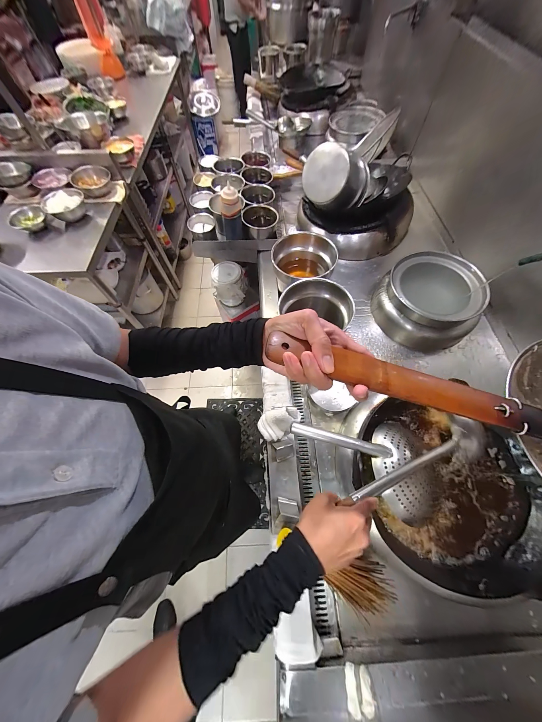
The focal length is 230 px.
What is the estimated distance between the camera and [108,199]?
1115 mm

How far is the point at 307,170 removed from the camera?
862 millimetres

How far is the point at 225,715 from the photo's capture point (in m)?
0.973

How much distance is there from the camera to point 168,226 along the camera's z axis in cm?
210.6

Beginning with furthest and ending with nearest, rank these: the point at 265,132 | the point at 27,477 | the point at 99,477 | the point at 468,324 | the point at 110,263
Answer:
the point at 265,132 > the point at 110,263 > the point at 468,324 > the point at 99,477 > the point at 27,477

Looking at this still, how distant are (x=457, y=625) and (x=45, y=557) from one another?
3.134ft

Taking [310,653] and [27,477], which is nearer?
[27,477]

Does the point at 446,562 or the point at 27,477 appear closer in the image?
the point at 27,477

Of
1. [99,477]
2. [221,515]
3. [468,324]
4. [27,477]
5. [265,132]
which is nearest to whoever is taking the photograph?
[27,477]

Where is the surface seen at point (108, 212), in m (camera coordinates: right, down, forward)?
(-0.810, -0.741, 1.133)

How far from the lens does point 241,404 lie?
1545 mm

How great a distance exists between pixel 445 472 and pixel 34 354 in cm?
80.3

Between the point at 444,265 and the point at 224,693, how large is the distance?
2028mm

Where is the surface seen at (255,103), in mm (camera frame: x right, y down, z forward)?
(-102, -1724, 1523)

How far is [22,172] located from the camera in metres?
1.059

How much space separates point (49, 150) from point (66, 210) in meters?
0.419

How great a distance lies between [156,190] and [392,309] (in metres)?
1.945

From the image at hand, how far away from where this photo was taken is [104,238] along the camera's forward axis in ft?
3.834

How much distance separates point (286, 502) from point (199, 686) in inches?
15.10

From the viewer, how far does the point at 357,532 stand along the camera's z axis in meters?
0.312

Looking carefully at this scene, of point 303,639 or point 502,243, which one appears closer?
point 303,639

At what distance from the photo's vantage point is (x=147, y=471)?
27.7 cm

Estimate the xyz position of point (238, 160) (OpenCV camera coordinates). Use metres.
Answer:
(-0.168, -1.036, 1.179)
